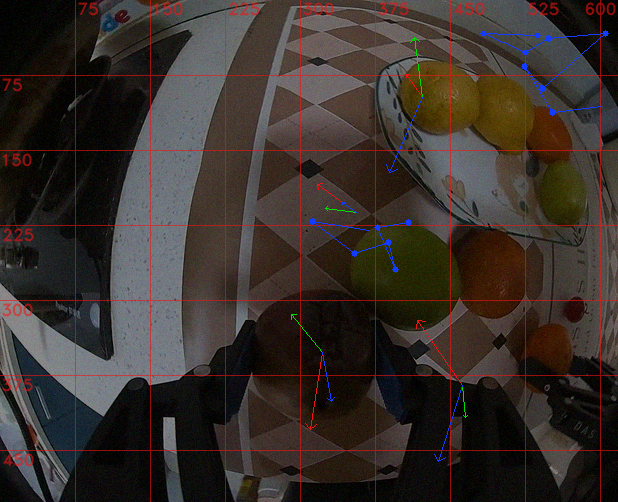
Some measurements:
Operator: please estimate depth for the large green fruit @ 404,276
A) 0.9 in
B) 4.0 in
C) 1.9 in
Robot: B) 4.0 in
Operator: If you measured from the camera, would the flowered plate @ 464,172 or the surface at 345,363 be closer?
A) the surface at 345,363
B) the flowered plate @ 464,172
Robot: A) the surface at 345,363
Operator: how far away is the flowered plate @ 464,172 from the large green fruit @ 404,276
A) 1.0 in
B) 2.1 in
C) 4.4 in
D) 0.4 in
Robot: C) 4.4 in
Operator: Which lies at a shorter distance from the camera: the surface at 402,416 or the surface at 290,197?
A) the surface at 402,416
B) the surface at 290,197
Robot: A) the surface at 402,416
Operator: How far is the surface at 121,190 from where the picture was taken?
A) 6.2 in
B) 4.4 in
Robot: A) 6.2 in
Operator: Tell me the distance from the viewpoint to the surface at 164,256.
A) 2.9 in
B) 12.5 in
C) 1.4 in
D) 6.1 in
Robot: D) 6.1 in
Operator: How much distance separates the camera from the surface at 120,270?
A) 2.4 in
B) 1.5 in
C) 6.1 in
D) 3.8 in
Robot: C) 6.1 in
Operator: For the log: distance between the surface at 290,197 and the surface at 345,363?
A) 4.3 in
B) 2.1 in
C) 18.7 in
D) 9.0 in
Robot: A) 4.3 in
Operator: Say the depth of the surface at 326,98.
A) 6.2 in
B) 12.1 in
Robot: A) 6.2 in
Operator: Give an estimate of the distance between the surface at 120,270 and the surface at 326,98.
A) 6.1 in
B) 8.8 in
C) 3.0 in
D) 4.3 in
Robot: B) 8.8 in
